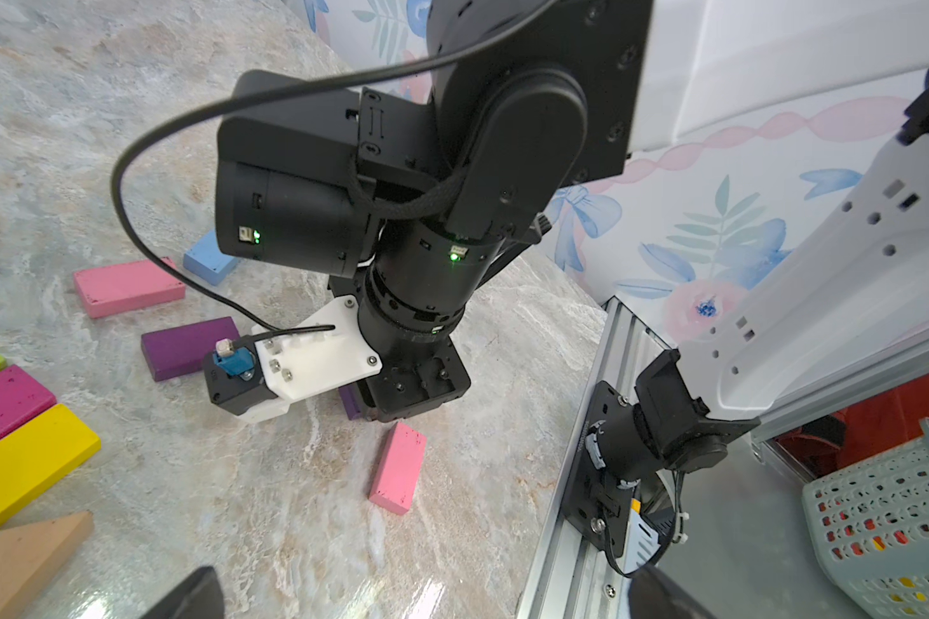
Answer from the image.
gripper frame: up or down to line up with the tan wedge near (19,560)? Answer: down
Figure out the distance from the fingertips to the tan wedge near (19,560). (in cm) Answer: roughly 21cm
